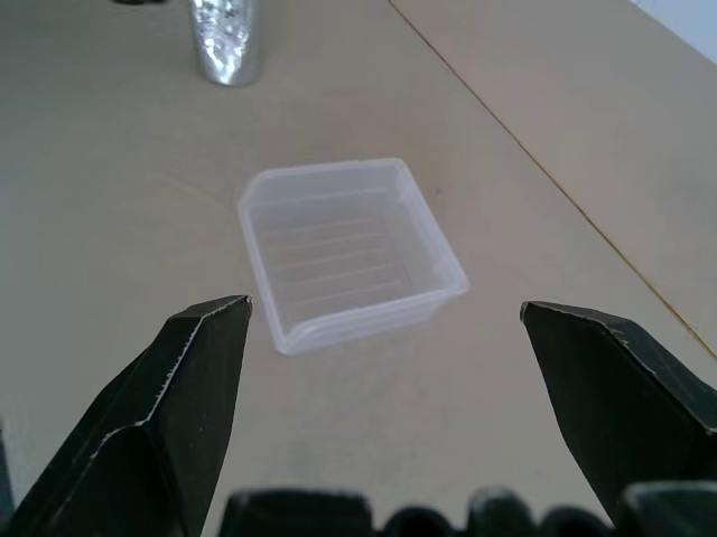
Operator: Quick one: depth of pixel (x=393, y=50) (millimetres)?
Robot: 421 millimetres
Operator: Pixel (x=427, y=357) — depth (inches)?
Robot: 10.0 inches
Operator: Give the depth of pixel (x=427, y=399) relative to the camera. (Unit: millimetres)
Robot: 240 millimetres
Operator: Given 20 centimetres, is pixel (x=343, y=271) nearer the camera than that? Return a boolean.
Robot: false
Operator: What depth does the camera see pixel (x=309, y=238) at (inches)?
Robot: 11.0 inches
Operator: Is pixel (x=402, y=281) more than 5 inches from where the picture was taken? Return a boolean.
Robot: true
